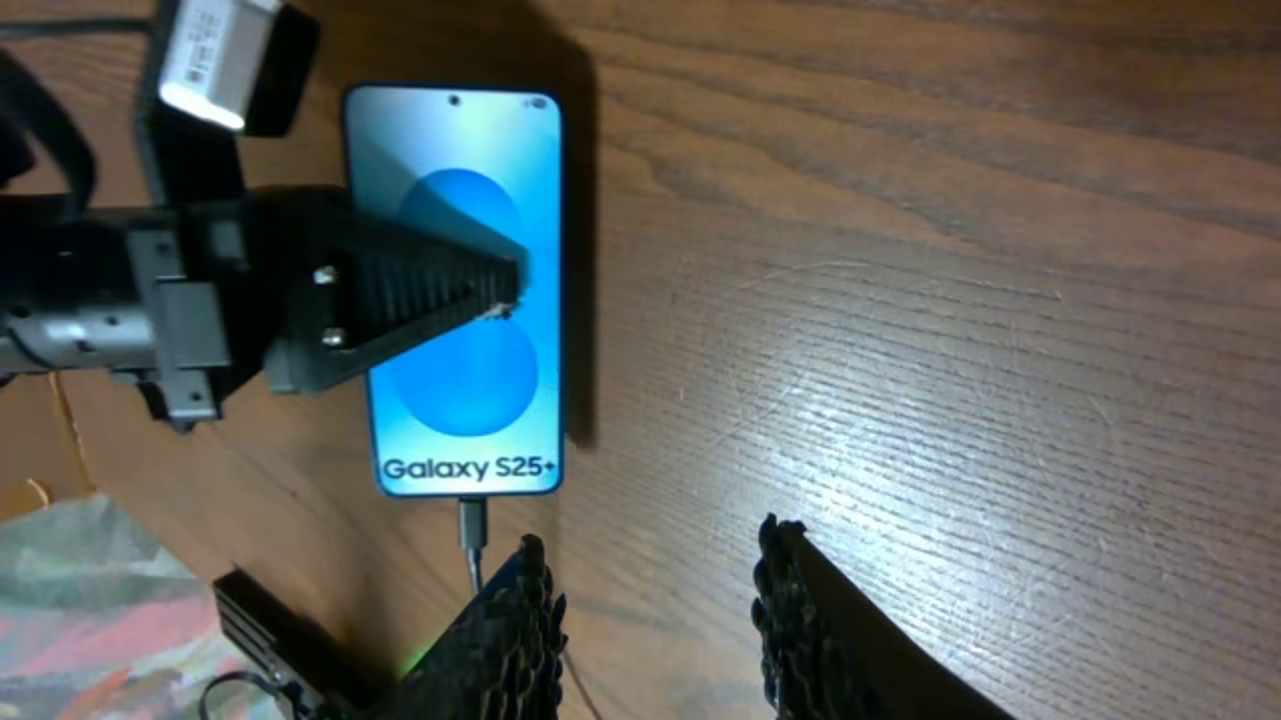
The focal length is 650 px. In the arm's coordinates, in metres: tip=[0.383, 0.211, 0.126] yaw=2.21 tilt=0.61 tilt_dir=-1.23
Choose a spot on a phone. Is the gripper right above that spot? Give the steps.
Phone: pixel (455, 159)
Where the gripper would land: (876, 378)
Gap right in the picture ≈ -0.136 m
Gap up in the picture ≈ 0.066 m
Picture right, in the arm's axes = (cos(yaw), sin(yaw)) = (cos(2.21), sin(2.21)) = (-0.597, 0.803)
Picture up, in the arm's axes = (-sin(yaw), cos(yaw)) = (-0.803, -0.597)
Move = gap right × picture right + gap up × picture up = -0.136 × (-0.597, 0.803) + 0.066 × (-0.803, -0.597) = (0.028, -0.149) m
Target = tip + move = (0.383, 0.211) + (0.028, -0.149) = (0.411, 0.062) m
Distance to move = √(0.028² + (-0.149)²) = 0.152 m
Lined up (within 0.02 m)? 0.152 ≥ 0.02, so no
